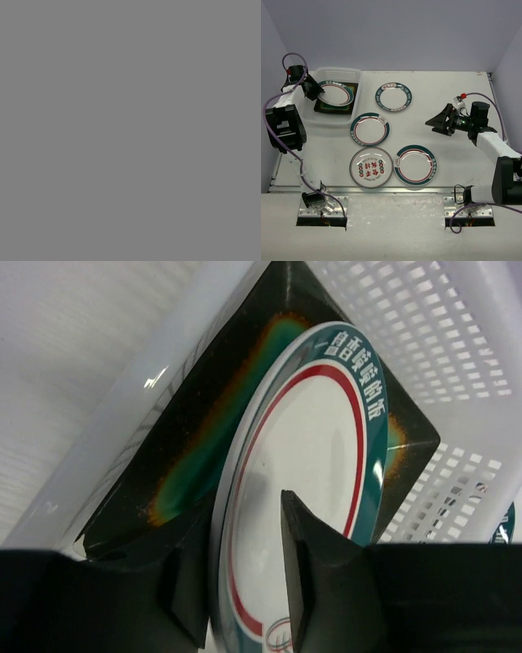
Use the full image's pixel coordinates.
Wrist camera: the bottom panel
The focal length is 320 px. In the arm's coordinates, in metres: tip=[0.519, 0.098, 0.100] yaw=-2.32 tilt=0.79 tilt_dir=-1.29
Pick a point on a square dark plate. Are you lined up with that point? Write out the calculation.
Square dark plate: pixel (204, 432)
Going straight down, the gripper lands at: (242, 490)
Error right in the picture ≈ -0.006 m
Error up in the picture ≈ 0.024 m
Picture right, in the arm's axes = (cos(yaw), sin(yaw)) = (cos(-2.32), sin(-2.32)) = (-0.681, -0.732)
Picture up, in the arm's axes = (-sin(yaw), cos(yaw)) = (0.732, -0.681)
Move = error right · picture right + error up · picture up = -0.006 · (-0.681, -0.732) + 0.024 · (0.732, -0.681) = (0.022, -0.012) m
New position = tip + move = (0.519, 0.098) + (0.022, -0.012) = (0.541, 0.086) m
Length of the move = √(0.022² + (-0.012)²) = 0.025 m
Lined up (within 0.02 m)? 0.025 ≥ 0.02, so no
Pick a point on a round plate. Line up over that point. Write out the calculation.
Round plate: pixel (318, 448)
Going straight down, the gripper lands at: (242, 490)
Error right in the picture ≈ 0.057 m
Error up in the picture ≈ 0.012 m
Picture right, in the arm's axes = (cos(yaw), sin(yaw)) = (cos(-2.32), sin(-2.32)) = (-0.681, -0.732)
Picture up, in the arm's axes = (-sin(yaw), cos(yaw)) = (0.732, -0.681)
Move = error right · picture right + error up · picture up = 0.057 · (-0.681, -0.732) + 0.012 · (0.732, -0.681) = (-0.030, -0.050) m
New position = tip + move = (0.519, 0.098) + (-0.030, -0.050) = (0.489, 0.048) m
Length of the move = √((-0.030)² + (-0.050)²) = 0.058 m
Already lined up (within 0.02 m)? 0.058 ≥ 0.02, so no
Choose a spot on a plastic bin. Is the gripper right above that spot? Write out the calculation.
Plastic bin: pixel (457, 335)
Going straight down, the gripper lands at: (242, 490)
Error right in the picture ≈ 0.151 m
Error up in the picture ≈ 0.082 m
Picture right, in the arm's axes = (cos(yaw), sin(yaw)) = (cos(-2.32), sin(-2.32)) = (-0.681, -0.732)
Picture up, in the arm's axes = (-sin(yaw), cos(yaw)) = (0.732, -0.681)
Move = error right · picture right + error up · picture up = 0.151 · (-0.681, -0.732) + 0.082 · (0.732, -0.681) = (-0.043, -0.166) m
New position = tip + move = (0.519, 0.098) + (-0.043, -0.166) = (0.476, -0.068) m
Length of the move = √((-0.043)² + (-0.166)²) = 0.171 m
Lined up (within 0.02 m)? 0.171 ≥ 0.02, so no
